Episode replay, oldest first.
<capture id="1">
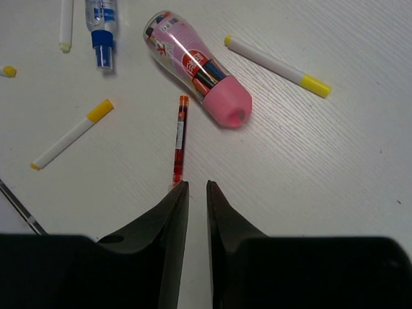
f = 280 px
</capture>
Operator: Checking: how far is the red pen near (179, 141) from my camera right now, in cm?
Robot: 30.5
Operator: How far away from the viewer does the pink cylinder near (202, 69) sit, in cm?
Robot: 26.9
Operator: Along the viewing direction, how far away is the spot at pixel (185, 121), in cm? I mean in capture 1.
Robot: 31.0
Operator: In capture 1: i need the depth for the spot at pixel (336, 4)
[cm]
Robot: 28.9
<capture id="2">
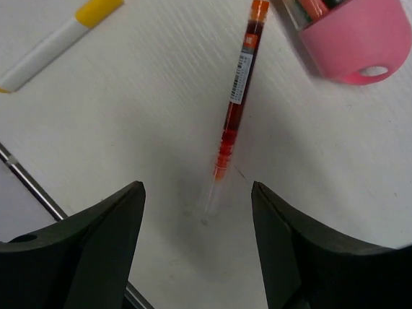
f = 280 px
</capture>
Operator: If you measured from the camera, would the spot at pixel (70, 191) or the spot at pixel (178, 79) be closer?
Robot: spot at pixel (178, 79)
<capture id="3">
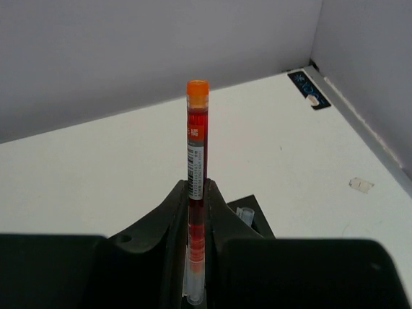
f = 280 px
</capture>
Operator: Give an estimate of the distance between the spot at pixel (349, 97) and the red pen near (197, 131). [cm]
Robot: 48.1
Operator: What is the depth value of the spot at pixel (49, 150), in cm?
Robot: 47.9
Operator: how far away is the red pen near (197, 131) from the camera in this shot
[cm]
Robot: 12.5
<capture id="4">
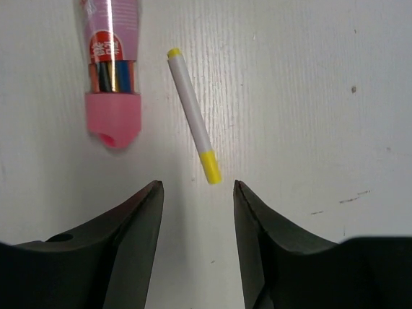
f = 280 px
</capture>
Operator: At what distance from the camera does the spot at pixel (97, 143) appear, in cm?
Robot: 24.4
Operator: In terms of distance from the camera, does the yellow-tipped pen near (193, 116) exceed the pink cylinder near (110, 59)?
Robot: yes
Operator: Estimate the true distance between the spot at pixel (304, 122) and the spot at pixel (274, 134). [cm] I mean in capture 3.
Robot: 6.0
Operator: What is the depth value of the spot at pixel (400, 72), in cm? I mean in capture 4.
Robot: 28.2
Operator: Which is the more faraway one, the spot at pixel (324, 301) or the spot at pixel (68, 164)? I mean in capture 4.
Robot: spot at pixel (68, 164)
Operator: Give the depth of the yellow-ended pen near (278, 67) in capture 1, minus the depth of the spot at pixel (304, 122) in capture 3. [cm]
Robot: -18.4
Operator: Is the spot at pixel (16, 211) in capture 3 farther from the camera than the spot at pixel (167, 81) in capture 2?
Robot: yes
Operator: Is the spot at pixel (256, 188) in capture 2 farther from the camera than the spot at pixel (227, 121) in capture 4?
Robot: no
